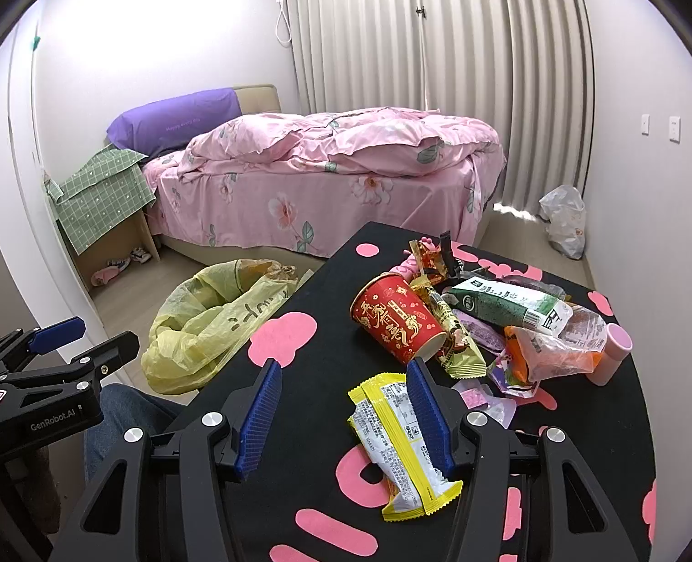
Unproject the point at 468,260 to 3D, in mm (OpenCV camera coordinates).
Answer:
(213, -38, 457)

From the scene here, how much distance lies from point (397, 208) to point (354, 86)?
7.423 feet

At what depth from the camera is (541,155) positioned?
5.276ft

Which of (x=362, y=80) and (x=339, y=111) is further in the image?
(x=339, y=111)

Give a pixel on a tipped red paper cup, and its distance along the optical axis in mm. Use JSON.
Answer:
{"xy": [395, 326], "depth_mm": 257}

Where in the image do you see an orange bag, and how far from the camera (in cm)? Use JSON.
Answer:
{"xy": [548, 348], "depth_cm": 20.2}

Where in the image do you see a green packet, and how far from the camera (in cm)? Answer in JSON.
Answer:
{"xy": [507, 303], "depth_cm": 27.5}

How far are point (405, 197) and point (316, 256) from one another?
13.88 inches

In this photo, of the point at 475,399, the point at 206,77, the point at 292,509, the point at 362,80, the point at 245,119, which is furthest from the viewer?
the point at 362,80

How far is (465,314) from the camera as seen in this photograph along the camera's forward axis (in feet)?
1.058

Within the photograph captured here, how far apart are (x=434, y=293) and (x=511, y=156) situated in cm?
212.2

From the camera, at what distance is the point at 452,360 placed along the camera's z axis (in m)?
0.254

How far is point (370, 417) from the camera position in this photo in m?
0.201

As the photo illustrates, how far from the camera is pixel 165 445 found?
0.063 m

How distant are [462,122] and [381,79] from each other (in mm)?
1287

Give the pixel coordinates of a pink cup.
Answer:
[614, 353]

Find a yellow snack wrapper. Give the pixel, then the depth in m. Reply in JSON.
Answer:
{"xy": [402, 444], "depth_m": 0.180}

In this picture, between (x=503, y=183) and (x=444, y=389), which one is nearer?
(x=444, y=389)

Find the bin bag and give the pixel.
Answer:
(206,326)

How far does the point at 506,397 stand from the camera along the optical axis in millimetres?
226

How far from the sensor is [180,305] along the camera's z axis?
1.298 ft

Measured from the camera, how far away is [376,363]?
0.277 m

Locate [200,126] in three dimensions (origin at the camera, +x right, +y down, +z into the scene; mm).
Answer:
(-1103, -1197, 1713)
